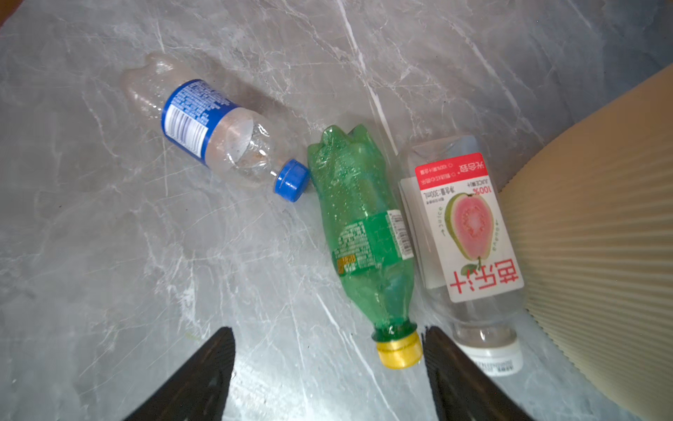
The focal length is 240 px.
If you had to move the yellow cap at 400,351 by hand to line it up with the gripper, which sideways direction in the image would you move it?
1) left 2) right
1

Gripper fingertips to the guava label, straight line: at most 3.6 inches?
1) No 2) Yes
1

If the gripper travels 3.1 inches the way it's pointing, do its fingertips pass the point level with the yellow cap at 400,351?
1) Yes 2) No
1

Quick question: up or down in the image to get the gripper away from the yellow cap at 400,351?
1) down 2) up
2

